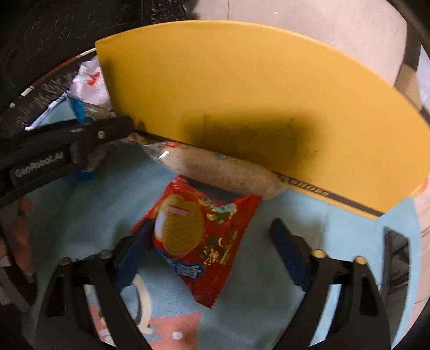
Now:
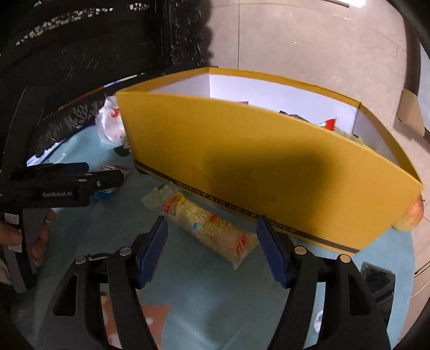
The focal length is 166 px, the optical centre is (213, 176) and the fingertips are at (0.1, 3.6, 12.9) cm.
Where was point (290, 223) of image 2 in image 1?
[310, 181]
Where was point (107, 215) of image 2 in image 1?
[92, 199]
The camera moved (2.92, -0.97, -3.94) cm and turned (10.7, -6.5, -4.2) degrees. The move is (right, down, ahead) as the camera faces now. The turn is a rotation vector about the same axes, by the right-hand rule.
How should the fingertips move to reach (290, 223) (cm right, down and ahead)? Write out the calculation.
Match in image 1: (310, 181)
Lens distortion: too large to triangulate
Depth by eye ≈ 14.2 cm
Right of the camera ≈ 7.4 cm
Down from the camera ≈ 4.5 cm
Offset = (right, down, depth) − fingertips = (7.4, 4.5, 14.2) − (0.1, 3.6, 12.9) = (7.3, 0.9, 1.3) cm
Would closing now pinch that exact spot? no
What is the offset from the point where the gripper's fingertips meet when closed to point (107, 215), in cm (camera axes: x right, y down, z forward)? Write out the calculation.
Match in image 1: (92, 199)
Lens distortion: too large to triangulate
Depth by eye ≈ 17.2 cm
Right of the camera ≈ -13.2 cm
Down from the camera ≈ 4.8 cm
Offset = (right, down, depth) − fingertips = (-13.2, 4.8, 17.2) − (0.1, 3.6, 12.9) = (-13.3, 1.2, 4.3) cm
Would closing now pinch that exact spot? no
